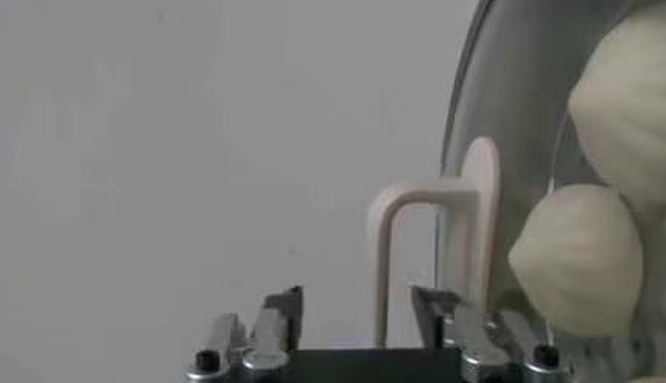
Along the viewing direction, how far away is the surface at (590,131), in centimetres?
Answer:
19.9 centimetres
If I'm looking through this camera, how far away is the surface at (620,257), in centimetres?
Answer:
23.1 centimetres
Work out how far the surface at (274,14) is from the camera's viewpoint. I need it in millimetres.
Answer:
486 millimetres
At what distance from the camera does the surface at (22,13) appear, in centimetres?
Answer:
47.9 centimetres
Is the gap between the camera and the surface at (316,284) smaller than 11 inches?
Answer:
no
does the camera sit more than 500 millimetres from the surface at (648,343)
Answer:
no
